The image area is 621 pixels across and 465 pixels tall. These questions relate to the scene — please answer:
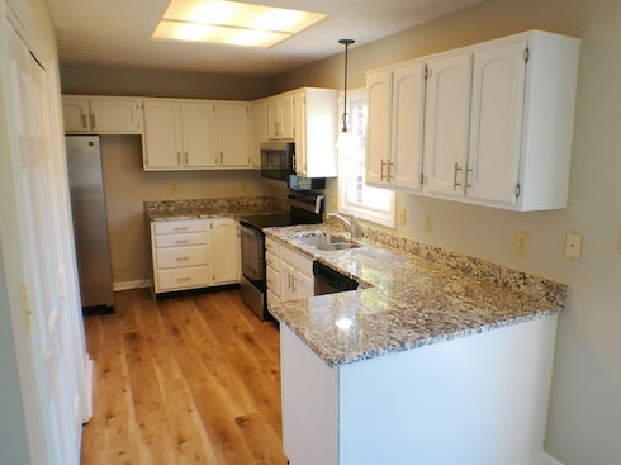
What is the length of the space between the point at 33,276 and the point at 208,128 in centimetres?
393

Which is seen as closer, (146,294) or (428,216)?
(428,216)

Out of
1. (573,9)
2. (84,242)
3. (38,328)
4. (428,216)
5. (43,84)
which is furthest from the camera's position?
(84,242)

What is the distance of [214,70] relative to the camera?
16.3 feet

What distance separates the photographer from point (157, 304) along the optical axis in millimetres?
4907

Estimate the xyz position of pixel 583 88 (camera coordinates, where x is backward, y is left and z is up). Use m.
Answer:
(-1.94, -1.19, 0.63)

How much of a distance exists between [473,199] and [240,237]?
3193 millimetres

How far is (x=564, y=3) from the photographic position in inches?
79.1

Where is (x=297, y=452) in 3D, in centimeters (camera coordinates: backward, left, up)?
(-217, 6, -103)

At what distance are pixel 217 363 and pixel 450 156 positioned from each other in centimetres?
234

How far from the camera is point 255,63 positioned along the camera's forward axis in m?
4.51

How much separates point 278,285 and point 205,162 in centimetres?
196

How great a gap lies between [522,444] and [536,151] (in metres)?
1.43

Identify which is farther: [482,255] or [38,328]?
[482,255]

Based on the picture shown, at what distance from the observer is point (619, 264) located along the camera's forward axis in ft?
6.13

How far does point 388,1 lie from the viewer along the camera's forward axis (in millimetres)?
2471

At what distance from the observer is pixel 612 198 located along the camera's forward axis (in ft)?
6.14

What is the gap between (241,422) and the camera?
2.79 metres

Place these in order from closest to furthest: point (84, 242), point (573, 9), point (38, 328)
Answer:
point (38, 328), point (573, 9), point (84, 242)

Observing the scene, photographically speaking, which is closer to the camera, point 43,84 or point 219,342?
point 43,84

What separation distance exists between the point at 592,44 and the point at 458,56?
569 millimetres

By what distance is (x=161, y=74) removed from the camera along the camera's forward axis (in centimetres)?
517

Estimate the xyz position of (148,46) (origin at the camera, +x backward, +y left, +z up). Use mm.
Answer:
(-3724, 1257, 1459)
